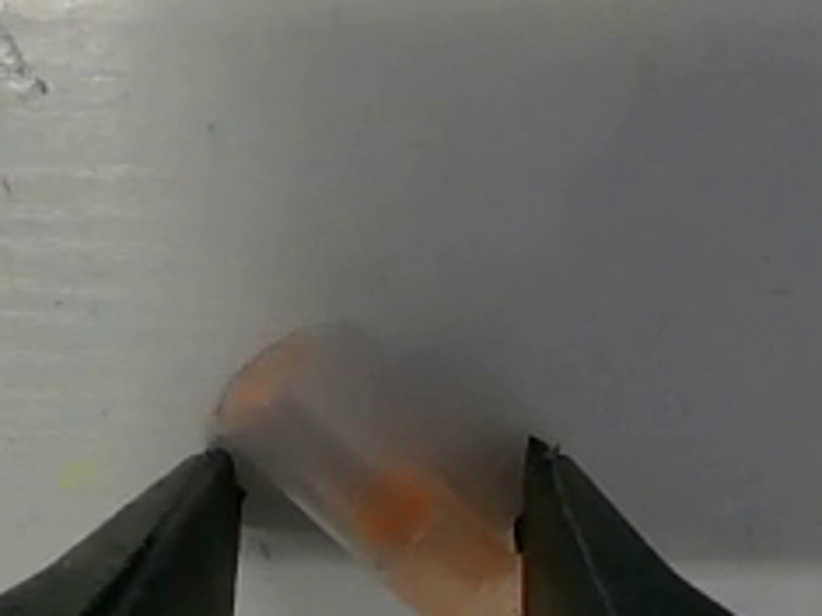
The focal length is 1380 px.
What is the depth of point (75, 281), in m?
0.14
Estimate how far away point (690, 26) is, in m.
0.12
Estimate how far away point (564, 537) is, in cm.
11.7
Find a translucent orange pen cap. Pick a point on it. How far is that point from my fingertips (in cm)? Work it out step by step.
Where the fingertips would meet: at (374, 484), depth ≈ 14.9 cm
Translucent orange pen cap: at (330, 418), depth ≈ 14.3 cm
Ahead = object depth - fingertip depth = 14.3 - 14.9 = -0.6 cm
Right of the fingertips ≈ -0.4 cm
Down from the fingertips ≈ -0.8 cm
Distance = √(ahead² + right² + down²) = √((-0.6)² + (-0.4)² + (-0.8)²) = 1.1 cm
